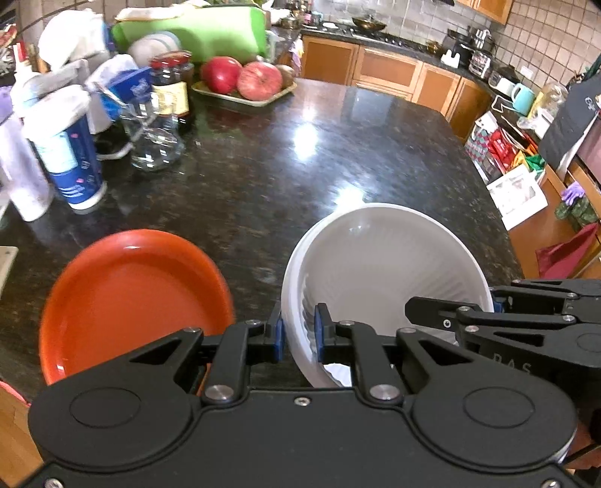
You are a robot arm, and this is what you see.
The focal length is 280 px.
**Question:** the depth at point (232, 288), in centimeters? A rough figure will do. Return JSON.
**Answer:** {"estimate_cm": 24}

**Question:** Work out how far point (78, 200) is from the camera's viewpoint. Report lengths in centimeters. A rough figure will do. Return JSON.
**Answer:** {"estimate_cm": 25}

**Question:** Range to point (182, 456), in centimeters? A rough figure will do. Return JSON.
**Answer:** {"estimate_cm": 4}

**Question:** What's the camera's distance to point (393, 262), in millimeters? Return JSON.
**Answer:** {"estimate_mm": 186}

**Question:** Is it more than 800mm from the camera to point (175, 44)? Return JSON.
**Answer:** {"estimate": false}

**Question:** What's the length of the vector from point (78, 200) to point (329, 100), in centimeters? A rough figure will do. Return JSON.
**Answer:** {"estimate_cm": 47}

